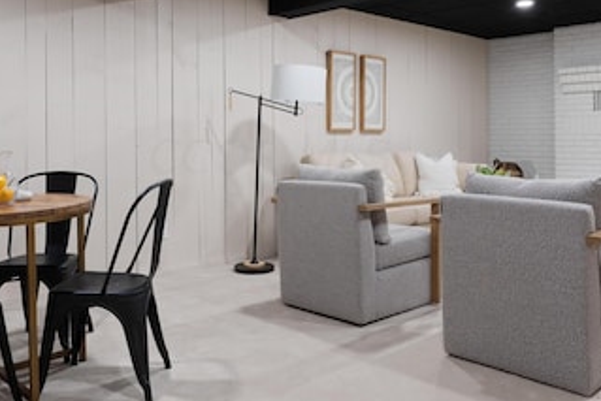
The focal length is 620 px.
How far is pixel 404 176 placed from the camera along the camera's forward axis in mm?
6285

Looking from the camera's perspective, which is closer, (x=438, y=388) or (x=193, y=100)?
(x=438, y=388)

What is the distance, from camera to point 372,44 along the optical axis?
641 centimetres

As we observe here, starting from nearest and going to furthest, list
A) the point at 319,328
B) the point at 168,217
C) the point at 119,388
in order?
the point at 119,388
the point at 319,328
the point at 168,217

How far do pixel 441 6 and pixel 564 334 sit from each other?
4161 mm

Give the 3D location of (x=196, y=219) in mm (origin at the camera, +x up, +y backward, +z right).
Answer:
(-147, -5074, -850)

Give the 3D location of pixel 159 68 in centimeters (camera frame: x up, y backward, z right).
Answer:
(103, -473, -110)

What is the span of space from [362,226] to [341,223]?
129mm

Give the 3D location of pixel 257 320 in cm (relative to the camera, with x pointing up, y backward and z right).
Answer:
(-70, -369, -26)

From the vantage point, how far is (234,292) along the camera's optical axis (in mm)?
4334

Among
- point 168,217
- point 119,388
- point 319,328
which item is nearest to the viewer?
point 119,388

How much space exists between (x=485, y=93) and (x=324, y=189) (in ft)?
17.0

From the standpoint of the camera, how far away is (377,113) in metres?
6.50

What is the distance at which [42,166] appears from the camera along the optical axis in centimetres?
414

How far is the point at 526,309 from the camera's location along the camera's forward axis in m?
2.80

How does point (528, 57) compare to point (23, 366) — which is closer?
point (23, 366)

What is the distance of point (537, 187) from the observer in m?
2.85

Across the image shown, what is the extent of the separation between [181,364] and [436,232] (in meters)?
1.87

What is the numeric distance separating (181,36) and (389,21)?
8.60 ft

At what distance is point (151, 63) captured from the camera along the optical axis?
4.68 meters

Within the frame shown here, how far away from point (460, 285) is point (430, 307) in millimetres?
1028

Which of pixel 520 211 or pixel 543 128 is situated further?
pixel 543 128

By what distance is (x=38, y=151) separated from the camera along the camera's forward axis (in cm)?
412
